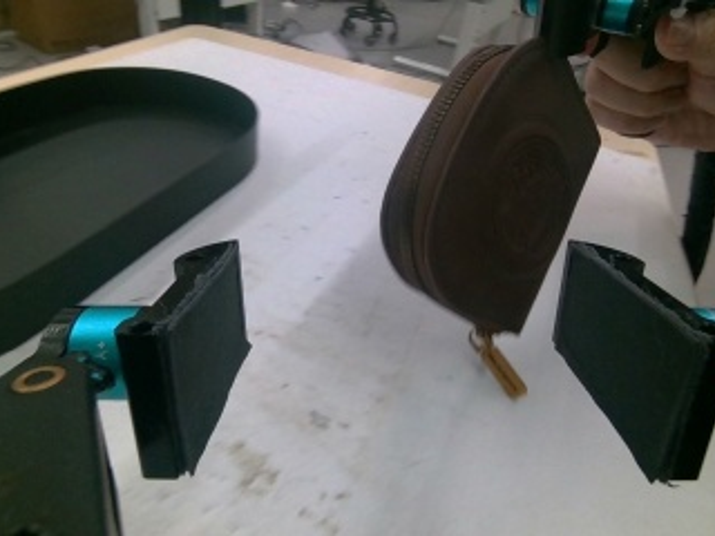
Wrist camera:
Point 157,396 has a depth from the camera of 7 cm.
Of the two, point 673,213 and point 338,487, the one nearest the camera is point 338,487.
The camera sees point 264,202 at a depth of 30 cm.
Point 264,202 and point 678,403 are 26 cm apart.
